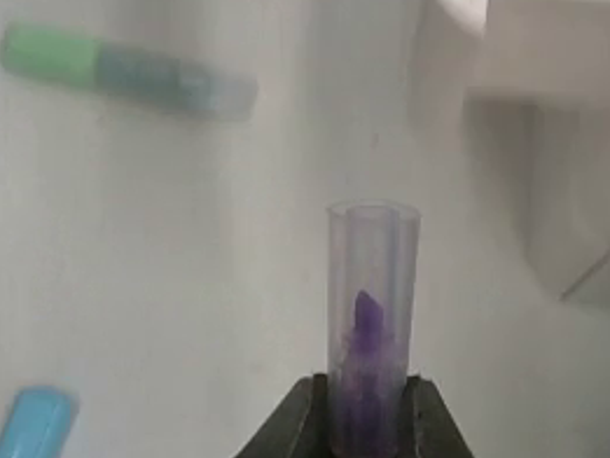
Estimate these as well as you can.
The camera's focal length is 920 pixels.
The spot at pixel (120, 169) closer than 60 centimetres to the lens? Reply YES or NO.
YES

What's the range from the camera to the spot at pixel (302, 22)? In centimetres, please. Roughly is fine. Answer in a sentence.
The spot at pixel (302, 22) appears at a camera distance of 48 centimetres.

What's the distance from my viewpoint to the spot at pixel (305, 272)? In centimetres, please. Roughly is fine. Answer in a sentence.
The spot at pixel (305, 272) sits 44 centimetres from the camera.

